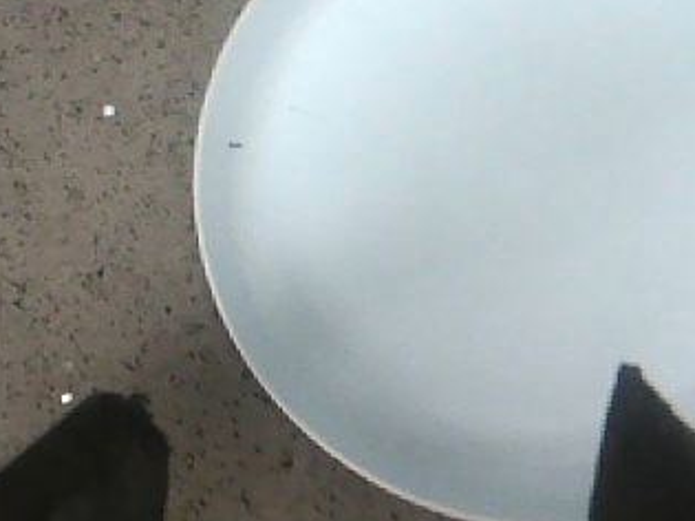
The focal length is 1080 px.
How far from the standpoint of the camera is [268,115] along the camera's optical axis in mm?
288

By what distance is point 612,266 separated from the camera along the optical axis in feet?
0.913

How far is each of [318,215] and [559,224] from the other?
0.208ft

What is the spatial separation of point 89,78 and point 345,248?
0.089 m

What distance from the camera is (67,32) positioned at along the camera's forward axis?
0.309m

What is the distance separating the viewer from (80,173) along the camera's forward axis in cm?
29.9

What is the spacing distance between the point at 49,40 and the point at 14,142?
0.103 feet

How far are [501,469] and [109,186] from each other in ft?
0.423

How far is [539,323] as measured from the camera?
27.6 cm

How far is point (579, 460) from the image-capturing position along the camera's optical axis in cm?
26.6

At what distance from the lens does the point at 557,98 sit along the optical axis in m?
0.290

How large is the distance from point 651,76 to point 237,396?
14.0 centimetres

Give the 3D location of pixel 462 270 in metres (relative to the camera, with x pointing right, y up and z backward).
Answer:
(0.030, -0.003, -0.281)

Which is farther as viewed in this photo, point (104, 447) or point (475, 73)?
point (475, 73)

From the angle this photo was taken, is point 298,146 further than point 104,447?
Yes

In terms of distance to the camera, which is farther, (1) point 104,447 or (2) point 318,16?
(2) point 318,16

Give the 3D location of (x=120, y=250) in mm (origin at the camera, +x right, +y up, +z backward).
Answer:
(-61, 3, -293)

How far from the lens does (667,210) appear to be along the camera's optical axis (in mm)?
280

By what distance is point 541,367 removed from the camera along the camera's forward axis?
274 millimetres

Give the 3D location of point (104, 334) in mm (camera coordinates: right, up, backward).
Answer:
(-64, -19, -288)

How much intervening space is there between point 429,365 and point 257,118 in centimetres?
7.9

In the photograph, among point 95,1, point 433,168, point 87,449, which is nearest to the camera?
point 87,449

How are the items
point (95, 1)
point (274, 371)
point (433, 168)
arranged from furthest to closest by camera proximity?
point (95, 1) > point (433, 168) > point (274, 371)
